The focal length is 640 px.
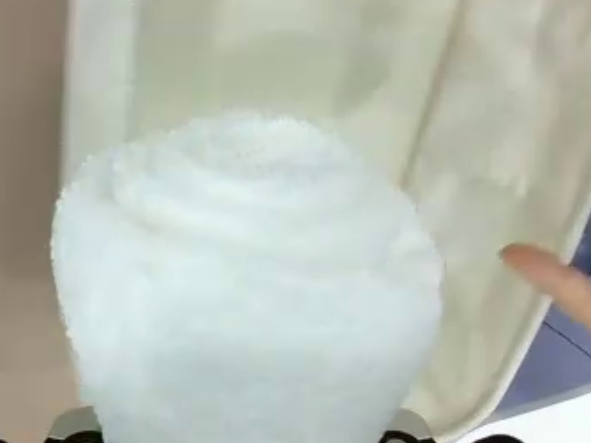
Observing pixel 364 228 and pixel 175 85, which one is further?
pixel 175 85

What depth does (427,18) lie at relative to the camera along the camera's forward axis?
12.95 inches

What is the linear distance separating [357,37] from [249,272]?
0.255 meters

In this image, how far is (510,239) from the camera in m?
0.337

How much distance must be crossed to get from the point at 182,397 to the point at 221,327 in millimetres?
13

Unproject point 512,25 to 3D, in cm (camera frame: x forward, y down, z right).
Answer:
(31.4, -10.2, 11.5)

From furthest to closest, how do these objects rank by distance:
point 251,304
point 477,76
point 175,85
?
1. point 477,76
2. point 175,85
3. point 251,304

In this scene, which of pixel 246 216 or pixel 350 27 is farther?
pixel 350 27

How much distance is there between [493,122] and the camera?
33.7 centimetres

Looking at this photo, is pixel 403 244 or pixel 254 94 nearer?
pixel 403 244

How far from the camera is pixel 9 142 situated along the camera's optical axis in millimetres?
286

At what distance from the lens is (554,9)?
0.963 feet

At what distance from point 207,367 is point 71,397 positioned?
347mm

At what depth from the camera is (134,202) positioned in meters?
0.096

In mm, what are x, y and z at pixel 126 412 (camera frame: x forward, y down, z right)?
(94, 30, -26)

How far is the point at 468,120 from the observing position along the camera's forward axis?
0.347 metres

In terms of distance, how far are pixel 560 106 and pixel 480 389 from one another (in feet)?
0.529

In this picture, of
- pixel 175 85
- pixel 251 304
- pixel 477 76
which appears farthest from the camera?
pixel 477 76

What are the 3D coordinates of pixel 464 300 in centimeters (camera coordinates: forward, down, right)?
(35.8, 4.5, 9.7)

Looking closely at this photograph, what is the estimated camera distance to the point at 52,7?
259 millimetres

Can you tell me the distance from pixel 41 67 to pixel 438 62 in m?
0.211

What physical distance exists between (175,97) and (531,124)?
0.184m

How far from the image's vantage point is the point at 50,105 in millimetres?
284
